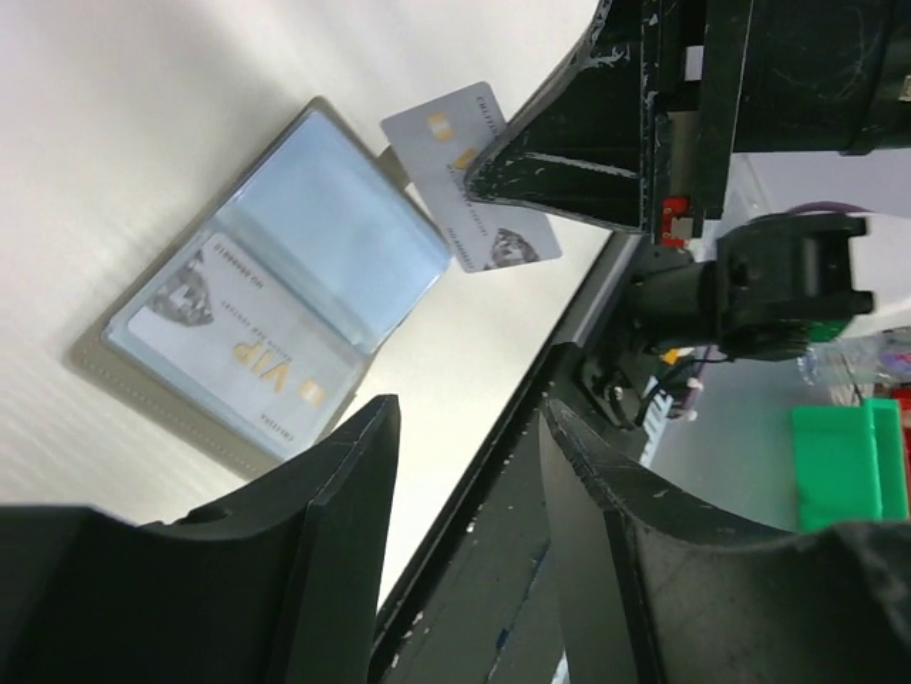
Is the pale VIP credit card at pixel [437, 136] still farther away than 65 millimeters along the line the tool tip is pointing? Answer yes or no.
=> yes
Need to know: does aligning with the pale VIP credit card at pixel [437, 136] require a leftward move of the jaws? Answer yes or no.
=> yes
